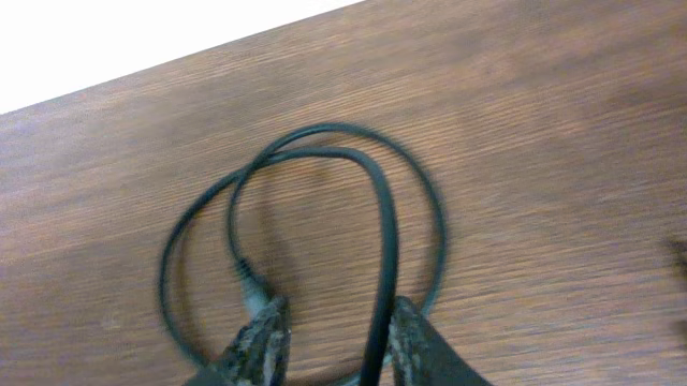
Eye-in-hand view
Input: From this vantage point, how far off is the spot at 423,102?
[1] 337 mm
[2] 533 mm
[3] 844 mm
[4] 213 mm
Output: [4]
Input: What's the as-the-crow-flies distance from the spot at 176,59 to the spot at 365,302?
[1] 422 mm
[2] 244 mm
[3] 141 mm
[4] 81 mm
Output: [2]
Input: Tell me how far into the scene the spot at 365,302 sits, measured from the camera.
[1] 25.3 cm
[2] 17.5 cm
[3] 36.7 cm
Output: [2]
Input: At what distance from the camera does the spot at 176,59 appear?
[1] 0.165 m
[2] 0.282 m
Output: [2]
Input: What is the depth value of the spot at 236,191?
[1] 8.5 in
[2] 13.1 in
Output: [1]
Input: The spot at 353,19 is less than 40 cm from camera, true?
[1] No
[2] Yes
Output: [2]
